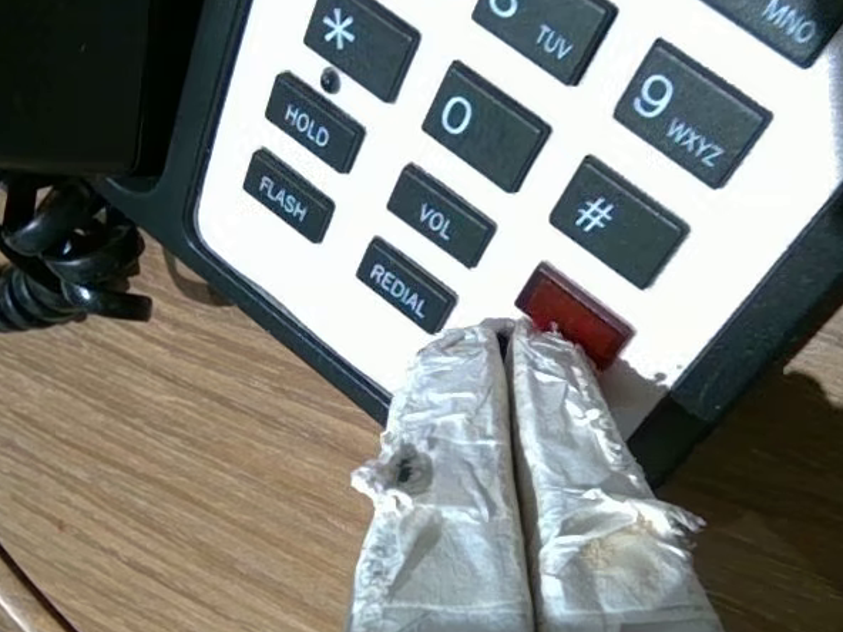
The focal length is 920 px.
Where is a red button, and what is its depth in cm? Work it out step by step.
Position in the image: (561, 311)
Edge pixels: (526, 283), (618, 352)
Apparent size = √((618 - 526)² + (352 - 283)²) = 115 px
True size ≈ 1.4 cm
Distance from the camera = focal length × true size / apparent size = 920 × 1.4 / 115 = 11.2 cm
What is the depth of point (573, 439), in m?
0.10
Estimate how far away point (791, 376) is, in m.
0.13
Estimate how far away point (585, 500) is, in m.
0.09
